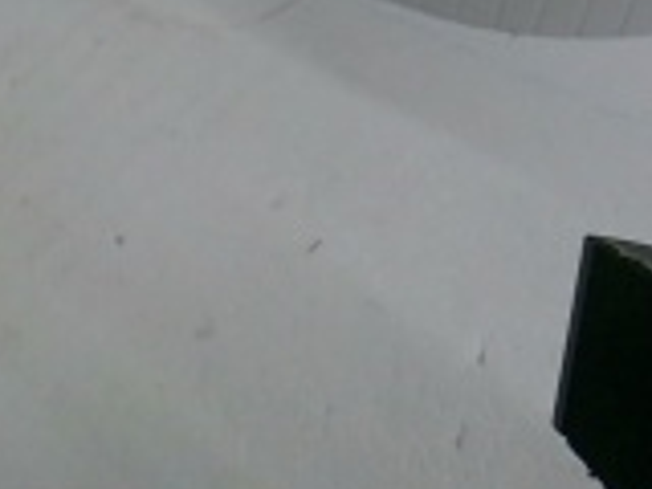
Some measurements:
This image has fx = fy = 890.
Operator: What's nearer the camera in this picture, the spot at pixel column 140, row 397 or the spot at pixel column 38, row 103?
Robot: the spot at pixel column 140, row 397
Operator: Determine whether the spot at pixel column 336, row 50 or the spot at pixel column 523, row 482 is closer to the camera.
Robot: the spot at pixel column 523, row 482
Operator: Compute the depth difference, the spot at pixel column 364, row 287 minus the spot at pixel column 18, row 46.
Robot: -0.042 meters
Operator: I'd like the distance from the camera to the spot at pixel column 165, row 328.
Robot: 0.185 meters
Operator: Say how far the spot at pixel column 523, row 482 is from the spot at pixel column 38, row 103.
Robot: 0.145 meters
